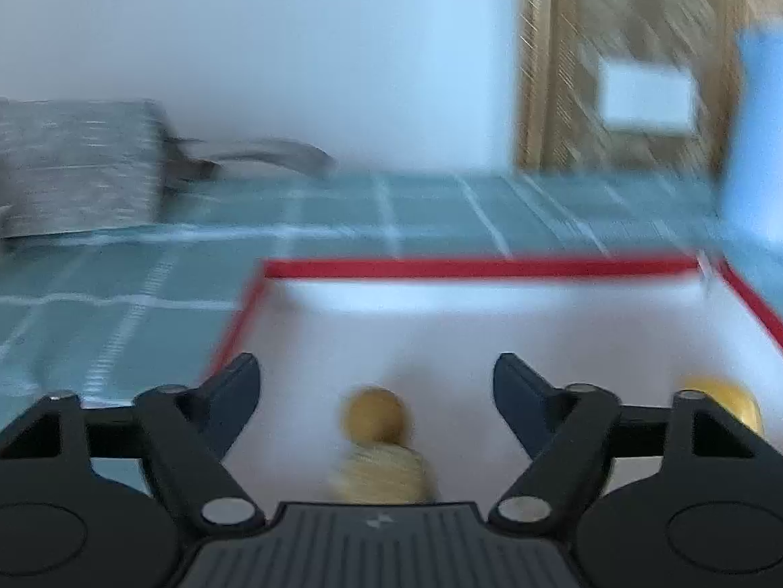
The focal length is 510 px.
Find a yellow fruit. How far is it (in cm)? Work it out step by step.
Location: (373, 418)
Edges: (343, 415), (406, 415)
Size in pixels = 406 - 343 = 63 px
Real size ≈ 2.7 cm
Depth = focal length * real size / size in pixels = 510 * 2.7 / 63 = 21.9 cm
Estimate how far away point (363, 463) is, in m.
0.170
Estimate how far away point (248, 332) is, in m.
0.271
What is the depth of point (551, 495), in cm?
6.2
